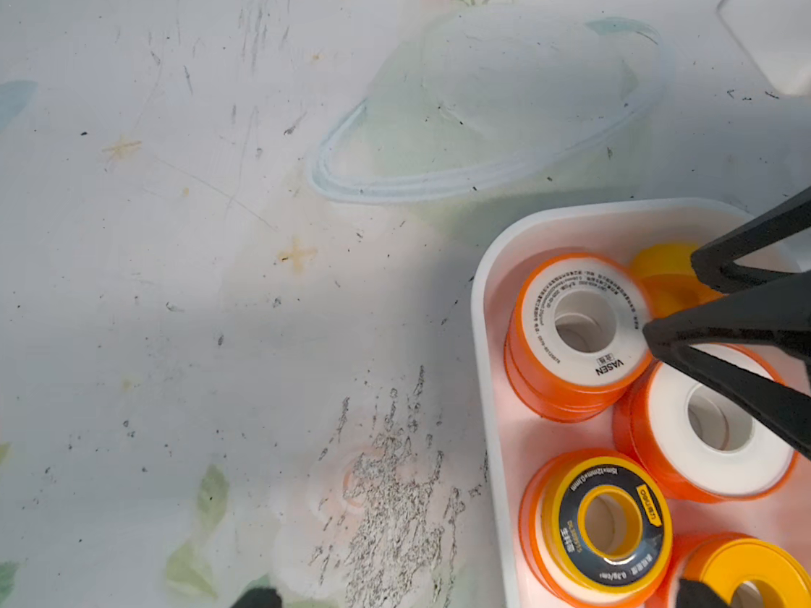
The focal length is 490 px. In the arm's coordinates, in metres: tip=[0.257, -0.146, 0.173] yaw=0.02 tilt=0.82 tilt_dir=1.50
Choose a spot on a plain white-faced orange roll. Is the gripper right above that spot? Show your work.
Plain white-faced orange roll: at (574, 343)
Spot straight below the gripper: (446, 533)
Gap right in the image ≈ 0.065 m
Gap up in the image ≈ 0.088 m
Image right, in the arm's axes = (cos(yaw), sin(yaw)) = (cos(0.02), sin(0.02)) = (1.000, 0.020)
Image up, in the arm's axes = (-sin(yaw), cos(yaw)) = (-0.020, 1.000)
Move = gap right × image right + gap up × image up = 0.065 × (1.000, 0.020) + 0.088 × (-0.020, 1.000) = (0.063, 0.089) m
Target = tip + move = (0.257, -0.146) + (0.063, 0.089) = (0.320, -0.057) m
Length of the move = √(0.063² + 0.089²) = 0.109 m
Lined up (within 0.02 m)? 0.109 ≥ 0.02, so no
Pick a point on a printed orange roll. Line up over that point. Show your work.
Printed orange roll: at (593, 509)
Spot straight below the gripper: (446, 533)
Gap right in the image ≈ 0.069 m
Gap up in the image ≈ 0.011 m
Image right, in the arm's axes = (cos(yaw), sin(yaw)) = (cos(0.02), sin(0.02)) = (1.000, 0.020)
Image up, in the arm's axes = (-sin(yaw), cos(yaw)) = (-0.020, 1.000)
Move = gap right × image right + gap up × image up = 0.069 × (1.000, 0.020) + 0.011 × (-0.020, 1.000) = (0.069, 0.012) m
Target = tip + move = (0.257, -0.146) + (0.069, 0.012) = (0.326, -0.134) m
Length of the move = √(0.069² + 0.012²) = 0.070 m
Lined up before moving (within 0.02 m)? 0.070 ≥ 0.02, so no
